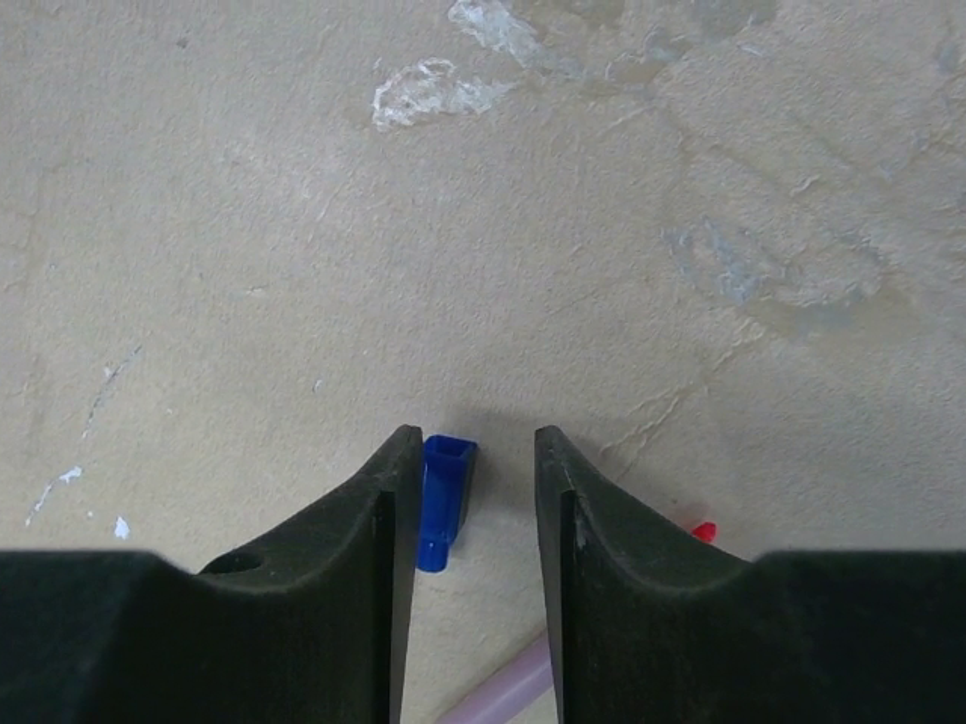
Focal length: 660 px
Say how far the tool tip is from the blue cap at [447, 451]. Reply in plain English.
Distance from the fingertips to the blue cap at [447, 451]: 16 mm.
